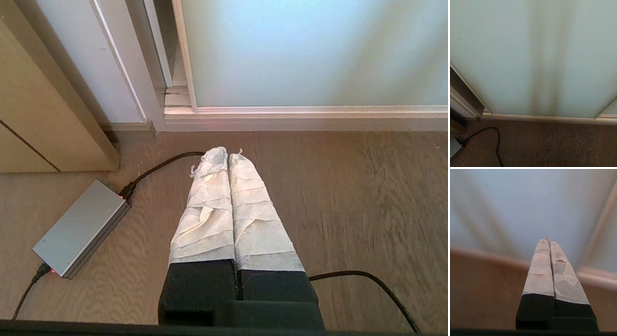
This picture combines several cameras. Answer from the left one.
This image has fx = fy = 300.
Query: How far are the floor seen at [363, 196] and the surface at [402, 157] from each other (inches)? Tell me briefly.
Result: Estimated: 6.0 inches.
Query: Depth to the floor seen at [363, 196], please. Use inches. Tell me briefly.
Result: Its depth is about 29.6 inches.
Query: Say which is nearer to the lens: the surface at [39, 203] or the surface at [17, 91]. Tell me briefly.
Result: the surface at [17, 91]
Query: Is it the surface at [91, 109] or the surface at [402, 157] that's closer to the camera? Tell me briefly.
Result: The surface at [91, 109], it seems.
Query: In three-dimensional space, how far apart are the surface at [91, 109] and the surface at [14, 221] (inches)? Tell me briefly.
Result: They're about 13.9 inches apart.
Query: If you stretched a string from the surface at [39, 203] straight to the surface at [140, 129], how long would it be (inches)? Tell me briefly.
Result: Roughly 12.7 inches in a straight line.
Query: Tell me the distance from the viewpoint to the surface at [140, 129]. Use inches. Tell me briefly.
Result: Estimated at 30.4 inches.
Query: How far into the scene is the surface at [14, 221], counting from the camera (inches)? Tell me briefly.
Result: I'd estimate 28.3 inches.
